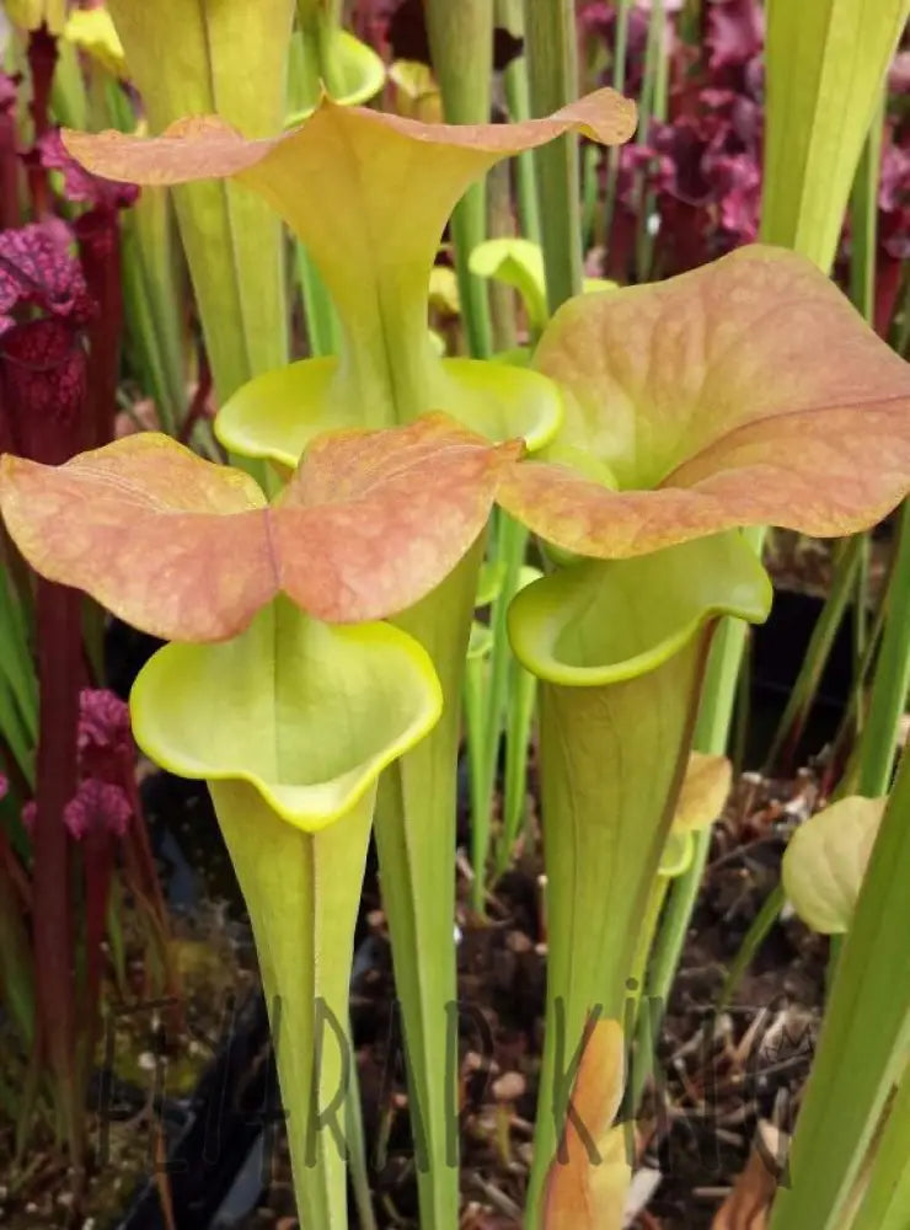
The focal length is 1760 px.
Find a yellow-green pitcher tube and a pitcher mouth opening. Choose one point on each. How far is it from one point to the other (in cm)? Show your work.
Yellow-green pitcher tube: at (613, 769), depth ≈ 48.3 cm
Pitcher mouth opening: at (288, 710), depth ≈ 45.0 cm
Difference in the image plane ≈ 8.8 cm
Depth difference = 48.3 - 45.0 = 3.3 cm
Straight-line distance = √(difference in the image plane² + depth difference²) = √(8.8² + 3.3²) = 9.4 cm
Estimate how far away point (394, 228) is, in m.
0.432
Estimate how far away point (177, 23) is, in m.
0.470
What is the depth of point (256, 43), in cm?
47.7
